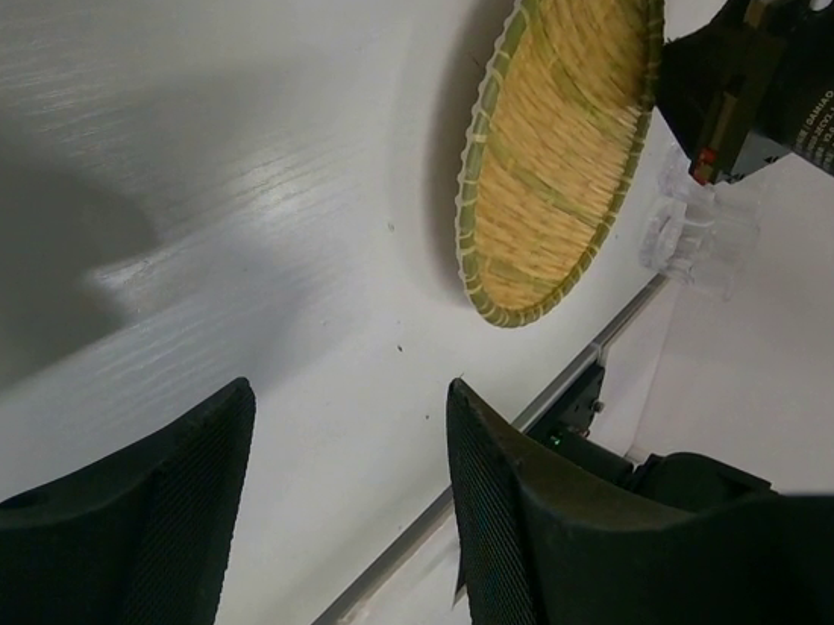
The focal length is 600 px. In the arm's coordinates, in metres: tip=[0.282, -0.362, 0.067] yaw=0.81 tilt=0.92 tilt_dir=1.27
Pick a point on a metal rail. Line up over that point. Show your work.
Metal rail: pixel (552, 390)
Spot straight below the gripper: (222, 320)
Error right in the picture ≈ 0.274 m
Error up in the picture ≈ -0.177 m
Picture right, in the arm's axes = (cos(yaw), sin(yaw)) = (cos(0.81), sin(0.81)) = (0.689, 0.724)
Picture up, in the arm's axes = (-sin(yaw), cos(yaw)) = (-0.724, 0.689)
Move = error right * picture right + error up * picture up = 0.274 * (0.689, 0.724) + (-0.177) * (-0.724, 0.689) = (0.317, 0.076) m
Goal = tip + move = (0.282, -0.362) + (0.317, 0.076) = (0.599, -0.286) m
Length of the move = sqrt(0.317^2 + 0.076^2) = 0.326 m
Lined up to begin with (within 0.02 m)? 0.326 >= 0.02, so no
